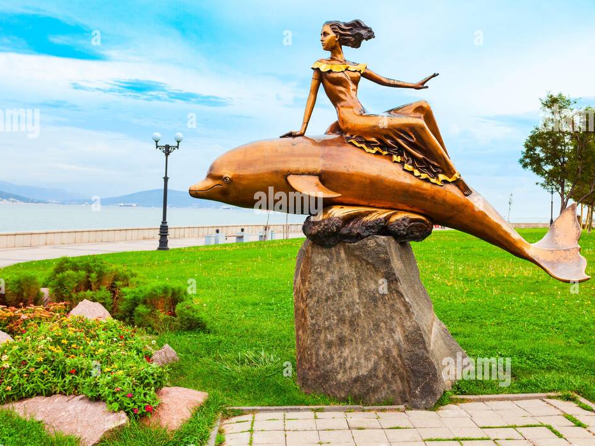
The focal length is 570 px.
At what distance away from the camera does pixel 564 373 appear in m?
7.97

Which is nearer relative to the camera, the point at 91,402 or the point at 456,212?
the point at 91,402

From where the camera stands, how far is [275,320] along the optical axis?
11210 millimetres

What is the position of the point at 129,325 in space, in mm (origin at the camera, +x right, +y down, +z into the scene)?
(-2925, 1790, 9890)

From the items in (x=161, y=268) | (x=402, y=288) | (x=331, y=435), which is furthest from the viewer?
(x=161, y=268)

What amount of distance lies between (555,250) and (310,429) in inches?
151

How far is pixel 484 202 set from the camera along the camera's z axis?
7.11 metres

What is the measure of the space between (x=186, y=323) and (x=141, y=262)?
33.3ft

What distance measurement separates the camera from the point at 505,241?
23.4ft

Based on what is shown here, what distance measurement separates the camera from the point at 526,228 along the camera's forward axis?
45.1 m

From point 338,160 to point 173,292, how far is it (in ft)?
17.8

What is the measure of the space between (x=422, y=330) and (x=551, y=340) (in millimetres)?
4412

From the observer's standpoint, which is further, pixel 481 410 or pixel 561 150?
pixel 561 150

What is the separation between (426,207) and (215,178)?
102 inches

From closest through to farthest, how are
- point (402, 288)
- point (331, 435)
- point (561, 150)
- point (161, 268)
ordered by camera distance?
1. point (331, 435)
2. point (402, 288)
3. point (161, 268)
4. point (561, 150)

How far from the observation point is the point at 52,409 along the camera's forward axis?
5599mm

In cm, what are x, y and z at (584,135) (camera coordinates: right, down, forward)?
(1471, -449, 2977)

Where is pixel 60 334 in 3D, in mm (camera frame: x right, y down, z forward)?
(-2853, 1346, 6832)

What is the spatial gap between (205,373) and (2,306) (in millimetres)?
3669

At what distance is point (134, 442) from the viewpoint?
5.21 m

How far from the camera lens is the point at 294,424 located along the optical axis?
5864 mm

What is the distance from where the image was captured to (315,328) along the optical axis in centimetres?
681

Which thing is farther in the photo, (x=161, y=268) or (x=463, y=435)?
(x=161, y=268)
